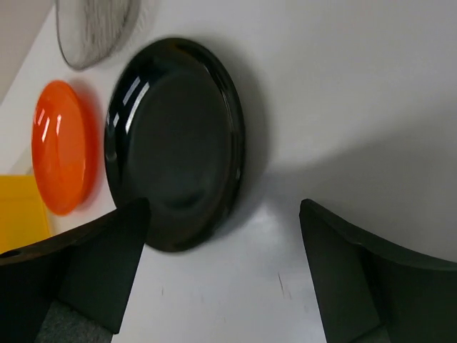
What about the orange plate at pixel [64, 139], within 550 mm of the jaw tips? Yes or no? Yes.
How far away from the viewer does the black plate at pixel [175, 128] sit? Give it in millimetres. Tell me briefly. About 203 mm from the camera.
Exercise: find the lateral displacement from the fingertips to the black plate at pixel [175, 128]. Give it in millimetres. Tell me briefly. 38 mm left, approximately.
